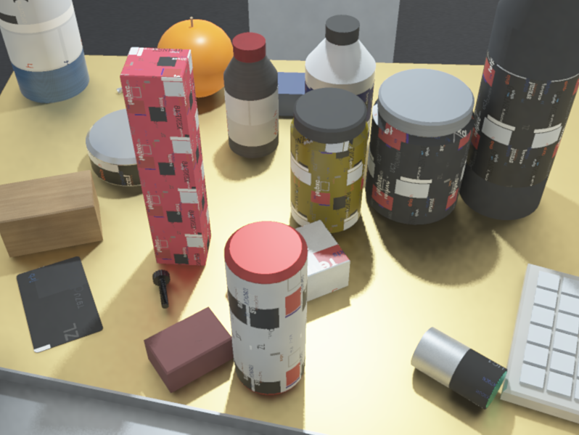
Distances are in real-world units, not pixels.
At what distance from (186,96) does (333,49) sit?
187 millimetres

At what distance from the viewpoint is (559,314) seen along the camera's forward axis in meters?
0.565

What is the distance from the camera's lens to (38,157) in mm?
724

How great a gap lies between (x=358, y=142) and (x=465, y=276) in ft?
0.482

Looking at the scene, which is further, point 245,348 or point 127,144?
point 127,144

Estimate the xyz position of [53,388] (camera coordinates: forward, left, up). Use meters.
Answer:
(0.533, 0.172, -0.124)

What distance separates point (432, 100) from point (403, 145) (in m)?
0.044

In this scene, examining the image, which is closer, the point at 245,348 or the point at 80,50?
the point at 245,348

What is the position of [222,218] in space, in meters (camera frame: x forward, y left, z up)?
(0.664, 0.061, -0.001)

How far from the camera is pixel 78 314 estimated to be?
58.6 cm

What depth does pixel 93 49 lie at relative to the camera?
2.425 m

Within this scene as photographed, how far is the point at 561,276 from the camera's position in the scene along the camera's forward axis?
596 mm

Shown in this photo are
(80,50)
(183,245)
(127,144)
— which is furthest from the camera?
(80,50)

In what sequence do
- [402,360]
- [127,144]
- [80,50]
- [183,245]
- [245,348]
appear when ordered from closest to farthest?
[245,348] < [402,360] < [183,245] < [127,144] < [80,50]

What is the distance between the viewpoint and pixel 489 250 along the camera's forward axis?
0.635 metres

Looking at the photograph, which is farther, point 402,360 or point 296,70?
point 296,70

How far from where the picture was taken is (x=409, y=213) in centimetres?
64.0

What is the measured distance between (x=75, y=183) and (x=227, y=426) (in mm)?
256

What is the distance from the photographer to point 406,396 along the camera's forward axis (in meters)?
0.534

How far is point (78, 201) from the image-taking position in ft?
2.024

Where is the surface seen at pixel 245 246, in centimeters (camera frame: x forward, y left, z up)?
(45.7, 2.7, -1.8)

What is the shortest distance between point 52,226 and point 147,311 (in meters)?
0.113

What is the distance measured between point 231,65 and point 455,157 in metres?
0.220
